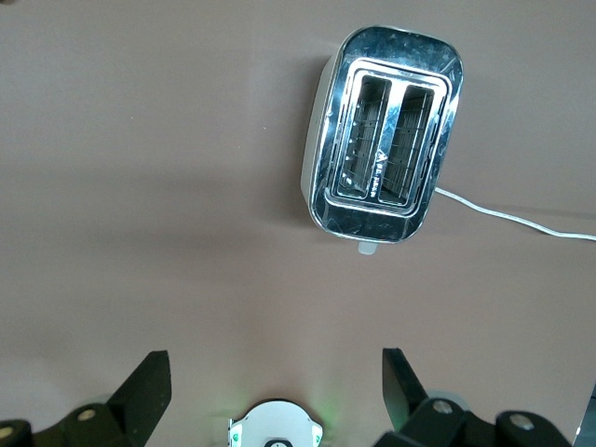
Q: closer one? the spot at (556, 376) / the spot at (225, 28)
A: spot at (225, 28)
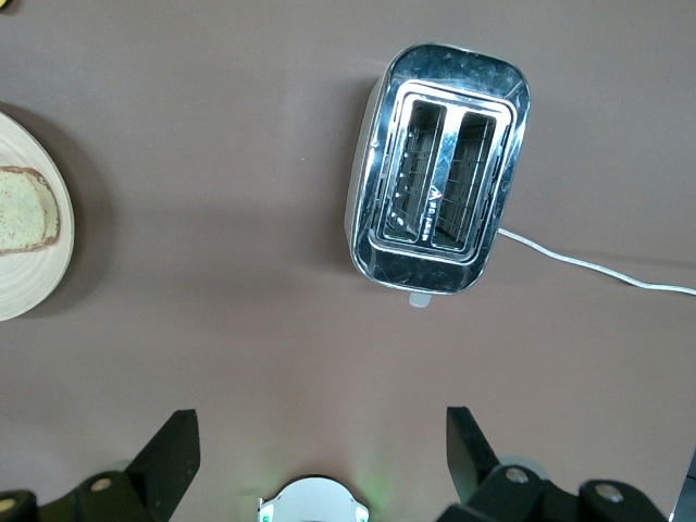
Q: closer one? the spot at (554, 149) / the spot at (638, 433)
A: spot at (554, 149)
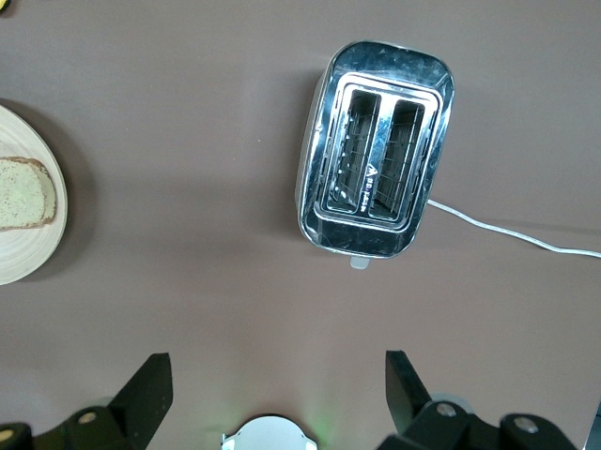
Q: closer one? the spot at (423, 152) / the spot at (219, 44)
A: spot at (423, 152)
